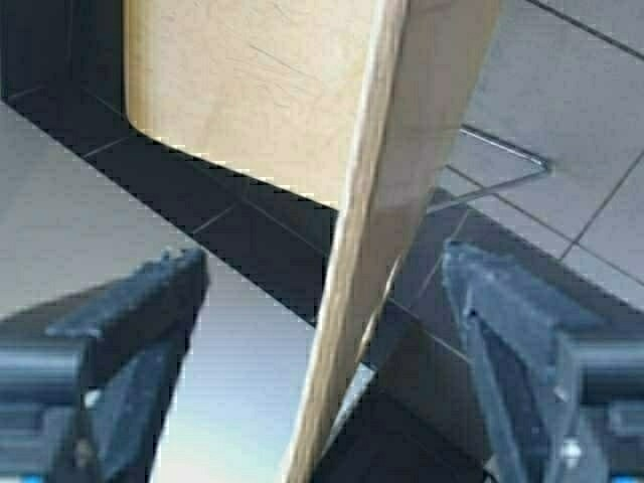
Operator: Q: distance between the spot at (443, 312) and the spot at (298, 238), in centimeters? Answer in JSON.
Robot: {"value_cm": 29.5}
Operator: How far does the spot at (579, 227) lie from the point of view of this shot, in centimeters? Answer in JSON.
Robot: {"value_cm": 98.9}
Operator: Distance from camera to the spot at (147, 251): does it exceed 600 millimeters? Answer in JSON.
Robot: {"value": true}
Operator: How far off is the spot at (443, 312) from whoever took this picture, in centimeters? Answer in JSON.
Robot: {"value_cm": 117.1}
